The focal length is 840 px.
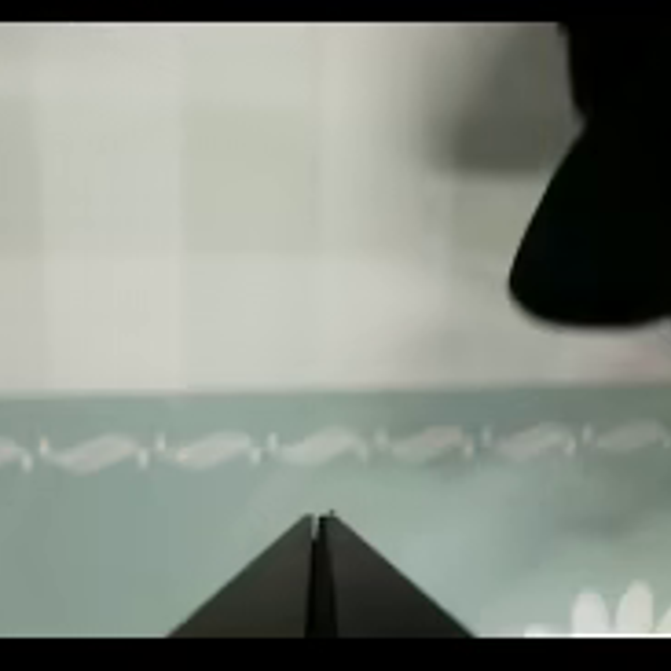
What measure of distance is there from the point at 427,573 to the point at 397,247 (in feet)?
0.407

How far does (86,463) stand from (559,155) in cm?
18.8

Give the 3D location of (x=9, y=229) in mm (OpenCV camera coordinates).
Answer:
(-100, -33, 256)

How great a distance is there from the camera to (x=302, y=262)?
276mm

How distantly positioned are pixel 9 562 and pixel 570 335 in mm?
211

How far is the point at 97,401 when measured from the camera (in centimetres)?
27.5

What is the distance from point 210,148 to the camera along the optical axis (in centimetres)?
26.1

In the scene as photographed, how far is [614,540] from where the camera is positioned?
0.325 meters

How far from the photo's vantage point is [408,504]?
30.5 centimetres

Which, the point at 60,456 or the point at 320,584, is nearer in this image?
the point at 320,584

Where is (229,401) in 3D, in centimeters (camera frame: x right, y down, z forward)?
(-3.6, 2.2, 28.4)

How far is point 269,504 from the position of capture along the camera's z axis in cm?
29.5

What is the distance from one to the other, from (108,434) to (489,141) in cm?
15.8

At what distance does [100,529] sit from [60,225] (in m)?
0.105

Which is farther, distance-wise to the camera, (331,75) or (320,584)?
(331,75)

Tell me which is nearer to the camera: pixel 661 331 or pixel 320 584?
pixel 320 584

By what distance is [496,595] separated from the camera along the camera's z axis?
0.321 m

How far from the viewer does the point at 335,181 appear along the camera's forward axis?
0.890 feet

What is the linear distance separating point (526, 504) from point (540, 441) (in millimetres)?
25

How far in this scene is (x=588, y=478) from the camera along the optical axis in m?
0.316

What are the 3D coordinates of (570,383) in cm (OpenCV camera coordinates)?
(8.5, 1.7, 30.5)
